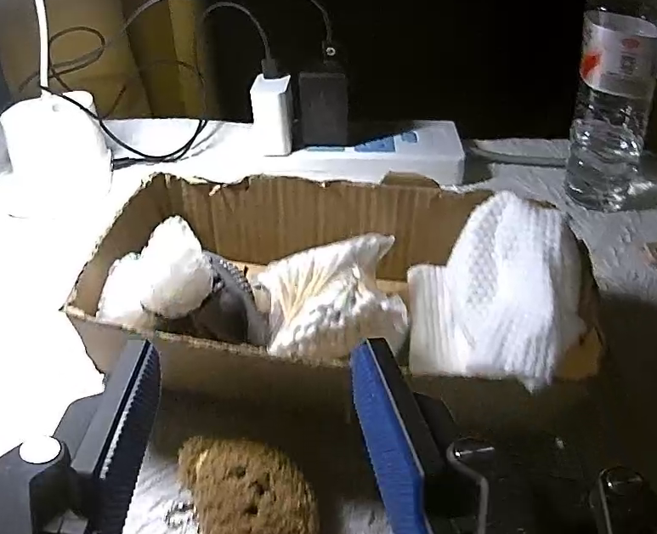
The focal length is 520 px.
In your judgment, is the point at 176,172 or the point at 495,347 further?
the point at 176,172

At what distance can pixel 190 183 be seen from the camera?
32.1 centimetres

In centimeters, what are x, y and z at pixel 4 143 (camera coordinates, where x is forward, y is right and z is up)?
(49.1, -35.9, 13.3)

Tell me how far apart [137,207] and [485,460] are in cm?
27.7

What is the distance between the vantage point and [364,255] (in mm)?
278

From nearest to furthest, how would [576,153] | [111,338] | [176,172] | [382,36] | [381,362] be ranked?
1. [381,362]
2. [111,338]
3. [576,153]
4. [176,172]
5. [382,36]

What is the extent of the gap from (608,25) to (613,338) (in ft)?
0.704

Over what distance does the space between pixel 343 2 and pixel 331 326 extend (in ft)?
1.713

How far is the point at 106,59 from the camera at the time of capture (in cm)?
54.7

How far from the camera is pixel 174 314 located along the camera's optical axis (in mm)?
256

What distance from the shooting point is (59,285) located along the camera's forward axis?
13.40 inches

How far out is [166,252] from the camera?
251mm

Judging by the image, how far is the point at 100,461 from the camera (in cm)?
7.6

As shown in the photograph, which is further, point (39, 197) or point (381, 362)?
point (39, 197)

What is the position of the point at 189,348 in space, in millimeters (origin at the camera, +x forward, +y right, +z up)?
(225, -61, -37)

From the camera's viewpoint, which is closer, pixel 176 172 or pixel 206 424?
pixel 206 424

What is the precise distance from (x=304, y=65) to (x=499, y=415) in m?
0.303

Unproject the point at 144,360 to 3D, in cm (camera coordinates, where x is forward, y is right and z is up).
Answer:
(10.8, -3.9, -2.1)

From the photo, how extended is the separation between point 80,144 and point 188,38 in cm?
23.6

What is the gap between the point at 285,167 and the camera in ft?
1.393

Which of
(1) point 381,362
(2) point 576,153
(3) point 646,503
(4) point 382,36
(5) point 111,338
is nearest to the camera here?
(3) point 646,503

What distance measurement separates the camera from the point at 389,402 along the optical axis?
0.322 ft

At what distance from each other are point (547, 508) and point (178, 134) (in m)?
0.485
